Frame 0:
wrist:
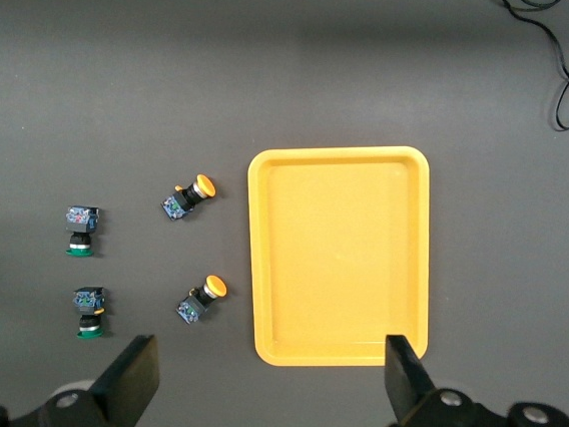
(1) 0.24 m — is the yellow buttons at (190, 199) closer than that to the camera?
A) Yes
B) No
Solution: B) No
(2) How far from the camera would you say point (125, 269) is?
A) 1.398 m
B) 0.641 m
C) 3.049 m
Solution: B) 0.641 m
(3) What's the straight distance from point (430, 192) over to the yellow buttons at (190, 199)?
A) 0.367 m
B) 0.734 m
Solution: A) 0.367 m
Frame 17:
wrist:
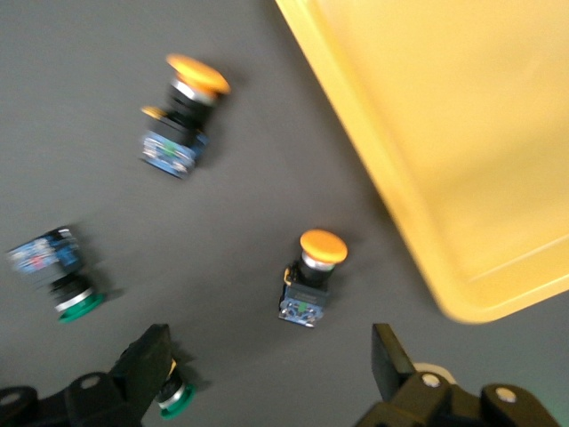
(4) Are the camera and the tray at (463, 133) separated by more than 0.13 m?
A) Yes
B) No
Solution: A) Yes
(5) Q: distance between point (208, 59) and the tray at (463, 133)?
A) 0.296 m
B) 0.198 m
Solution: B) 0.198 m
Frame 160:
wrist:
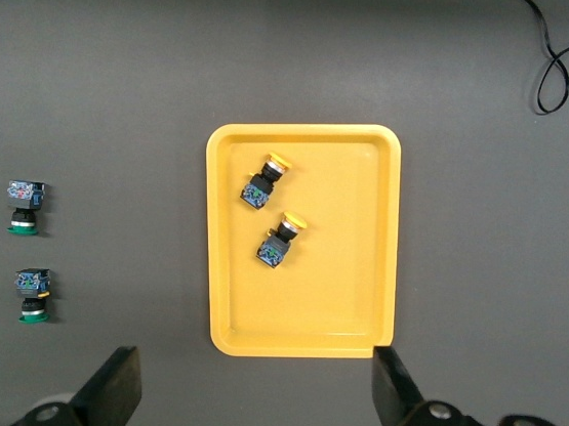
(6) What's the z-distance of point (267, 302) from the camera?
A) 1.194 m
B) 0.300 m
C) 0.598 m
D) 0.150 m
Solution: C) 0.598 m
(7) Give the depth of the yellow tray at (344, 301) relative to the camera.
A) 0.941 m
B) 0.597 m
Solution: B) 0.597 m
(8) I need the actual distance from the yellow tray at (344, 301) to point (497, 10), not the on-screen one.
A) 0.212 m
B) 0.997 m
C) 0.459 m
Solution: C) 0.459 m
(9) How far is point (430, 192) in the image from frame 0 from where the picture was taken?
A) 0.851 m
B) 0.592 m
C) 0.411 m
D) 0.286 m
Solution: B) 0.592 m
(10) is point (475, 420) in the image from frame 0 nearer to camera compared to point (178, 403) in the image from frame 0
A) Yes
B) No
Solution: A) Yes
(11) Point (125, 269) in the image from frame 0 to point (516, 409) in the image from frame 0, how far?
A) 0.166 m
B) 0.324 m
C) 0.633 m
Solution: C) 0.633 m
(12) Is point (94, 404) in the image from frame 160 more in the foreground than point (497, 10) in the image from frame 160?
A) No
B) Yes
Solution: B) Yes
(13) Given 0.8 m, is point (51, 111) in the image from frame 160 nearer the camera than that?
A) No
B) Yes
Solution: B) Yes
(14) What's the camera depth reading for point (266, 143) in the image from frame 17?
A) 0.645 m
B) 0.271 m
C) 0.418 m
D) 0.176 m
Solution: B) 0.271 m
